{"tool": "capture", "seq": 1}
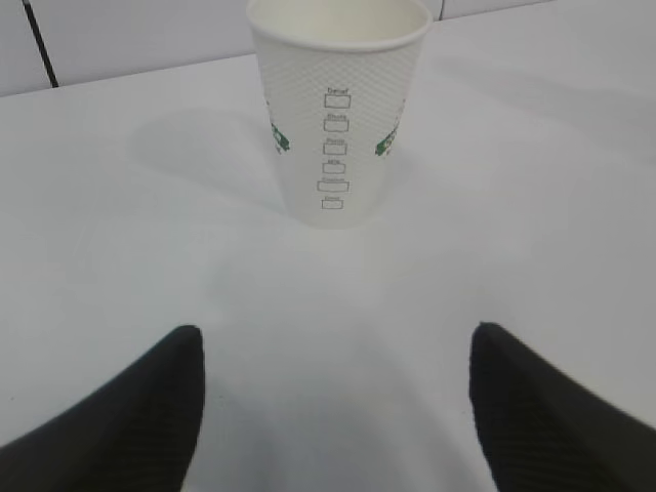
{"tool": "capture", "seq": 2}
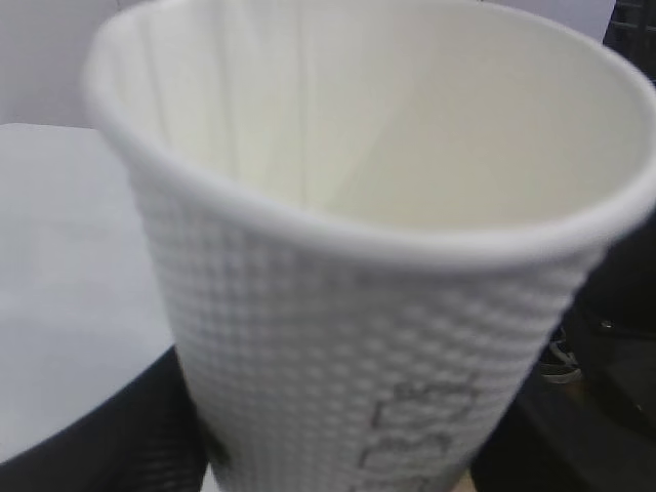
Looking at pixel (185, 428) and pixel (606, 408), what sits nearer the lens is pixel (185, 428).
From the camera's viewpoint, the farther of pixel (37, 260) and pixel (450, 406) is pixel (37, 260).
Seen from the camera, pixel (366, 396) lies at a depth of 3 in.
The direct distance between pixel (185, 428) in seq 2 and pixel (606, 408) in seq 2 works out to 11 in.
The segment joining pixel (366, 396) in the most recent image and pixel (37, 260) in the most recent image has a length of 15 in.
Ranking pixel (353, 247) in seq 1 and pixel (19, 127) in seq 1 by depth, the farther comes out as pixel (19, 127) in seq 1.
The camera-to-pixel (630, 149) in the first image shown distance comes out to 16 in.
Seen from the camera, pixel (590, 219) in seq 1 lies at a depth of 13 in.
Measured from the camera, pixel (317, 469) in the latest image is 3 in away.
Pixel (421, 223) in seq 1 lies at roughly 12 in from the camera.
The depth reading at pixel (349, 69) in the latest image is 5 in.
